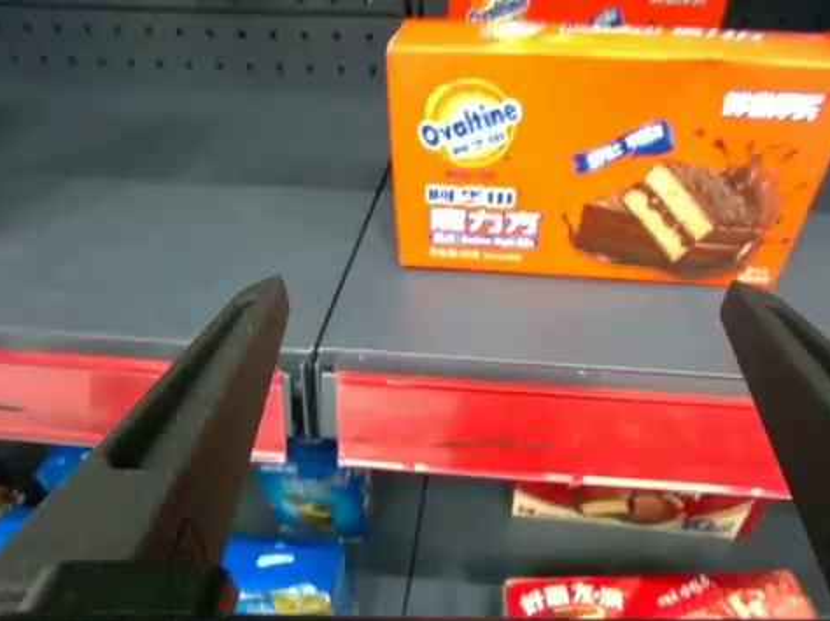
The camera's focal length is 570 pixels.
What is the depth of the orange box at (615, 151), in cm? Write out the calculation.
Physical size ≈ 16.8 cm
Edges: (392, 140), (829, 162)
Apparent size = √((829 − 392)² + (162 − 140)²) = 438 px
Distance from the camera = focal length × physical size ÷ apparent size = 570 × 16.8 ÷ 438 = 21.9 cm
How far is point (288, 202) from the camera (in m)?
0.309
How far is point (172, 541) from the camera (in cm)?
7.2
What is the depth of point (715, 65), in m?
0.197
